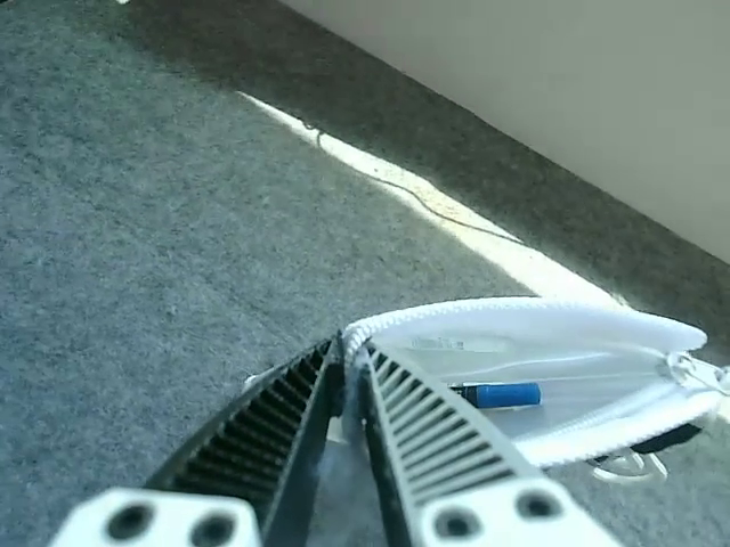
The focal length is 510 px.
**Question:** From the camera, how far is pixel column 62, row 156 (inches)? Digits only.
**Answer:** 14.5

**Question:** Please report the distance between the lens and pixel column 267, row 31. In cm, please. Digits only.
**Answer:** 49.4

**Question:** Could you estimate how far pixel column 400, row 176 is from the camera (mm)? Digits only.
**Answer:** 436

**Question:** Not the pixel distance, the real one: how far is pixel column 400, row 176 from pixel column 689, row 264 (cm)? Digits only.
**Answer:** 27.1

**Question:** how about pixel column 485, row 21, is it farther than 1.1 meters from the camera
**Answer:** No.

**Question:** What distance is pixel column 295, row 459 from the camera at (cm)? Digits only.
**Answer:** 9.3

